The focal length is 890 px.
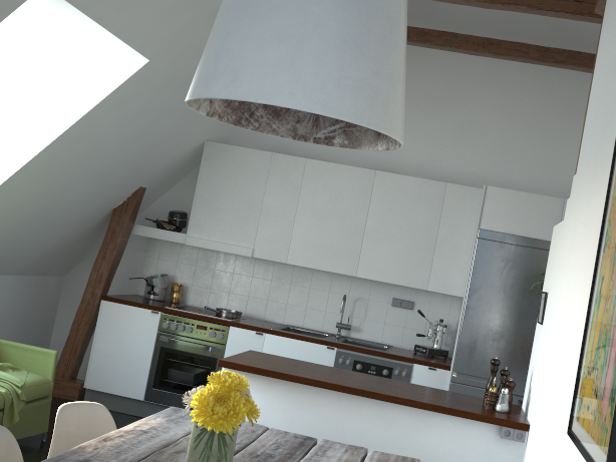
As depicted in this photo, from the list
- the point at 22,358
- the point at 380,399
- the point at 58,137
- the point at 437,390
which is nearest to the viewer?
the point at 380,399

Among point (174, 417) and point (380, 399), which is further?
point (380, 399)

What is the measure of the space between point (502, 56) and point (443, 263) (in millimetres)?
1793

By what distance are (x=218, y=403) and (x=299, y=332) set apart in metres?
5.10

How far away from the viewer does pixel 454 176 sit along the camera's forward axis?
7.75m

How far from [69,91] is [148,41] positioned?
0.69 meters

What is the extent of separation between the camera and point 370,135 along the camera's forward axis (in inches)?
119

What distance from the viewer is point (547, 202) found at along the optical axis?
6.86 m

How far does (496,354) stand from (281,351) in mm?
1696

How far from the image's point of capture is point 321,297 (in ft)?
25.9

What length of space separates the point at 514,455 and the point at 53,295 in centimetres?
494

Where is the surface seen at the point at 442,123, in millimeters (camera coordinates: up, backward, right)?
(948, -7794, 1192)

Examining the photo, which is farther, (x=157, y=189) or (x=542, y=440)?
(x=157, y=189)

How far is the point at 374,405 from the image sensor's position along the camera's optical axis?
15.6ft

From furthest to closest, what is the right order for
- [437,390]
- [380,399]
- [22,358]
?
[22,358]
[437,390]
[380,399]

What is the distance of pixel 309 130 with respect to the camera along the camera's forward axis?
3.14 metres

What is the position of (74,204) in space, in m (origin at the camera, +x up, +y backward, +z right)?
(0.20, -6.95, -1.80)

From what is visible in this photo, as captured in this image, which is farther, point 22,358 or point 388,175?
point 388,175

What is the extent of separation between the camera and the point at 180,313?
24.0ft

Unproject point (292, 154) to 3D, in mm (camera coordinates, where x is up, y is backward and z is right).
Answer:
(687, -8008, -138)

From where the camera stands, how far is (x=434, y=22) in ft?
25.8

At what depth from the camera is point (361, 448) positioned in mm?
3860

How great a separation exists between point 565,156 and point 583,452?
5.33 meters
